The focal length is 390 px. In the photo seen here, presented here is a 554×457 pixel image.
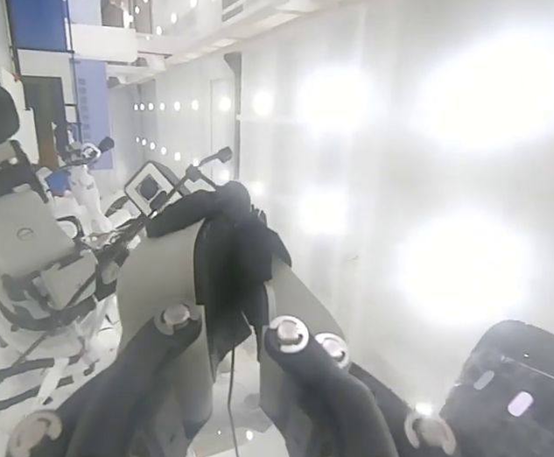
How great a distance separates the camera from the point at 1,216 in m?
0.211

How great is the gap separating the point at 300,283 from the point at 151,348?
0.043 metres

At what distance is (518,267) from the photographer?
4.102 meters

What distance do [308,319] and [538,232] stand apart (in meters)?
4.581

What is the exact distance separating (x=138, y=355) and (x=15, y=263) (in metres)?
0.176

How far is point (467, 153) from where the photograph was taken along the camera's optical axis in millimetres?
4388

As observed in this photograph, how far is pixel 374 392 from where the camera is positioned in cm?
8.2

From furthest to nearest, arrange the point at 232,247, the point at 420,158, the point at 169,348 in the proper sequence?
the point at 420,158 → the point at 232,247 → the point at 169,348

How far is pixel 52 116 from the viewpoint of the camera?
2.739m

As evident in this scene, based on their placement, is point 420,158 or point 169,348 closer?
point 169,348

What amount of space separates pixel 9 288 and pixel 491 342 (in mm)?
653

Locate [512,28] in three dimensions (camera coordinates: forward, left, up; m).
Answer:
(4.053, -2.243, 1.931)

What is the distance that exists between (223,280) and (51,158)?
123.51 inches

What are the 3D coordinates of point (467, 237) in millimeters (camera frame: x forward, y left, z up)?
(4422, -2016, -108)

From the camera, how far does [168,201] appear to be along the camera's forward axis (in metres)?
0.284

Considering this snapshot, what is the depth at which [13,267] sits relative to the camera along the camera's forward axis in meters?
0.209

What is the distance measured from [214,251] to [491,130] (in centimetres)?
474.8

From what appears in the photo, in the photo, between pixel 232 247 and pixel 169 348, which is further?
pixel 232 247

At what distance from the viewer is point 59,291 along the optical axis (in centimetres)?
21.8

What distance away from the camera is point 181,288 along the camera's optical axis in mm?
102

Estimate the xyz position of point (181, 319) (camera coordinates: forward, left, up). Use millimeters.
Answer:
(90, 23, -22)

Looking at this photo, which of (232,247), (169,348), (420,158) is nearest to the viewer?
(169,348)
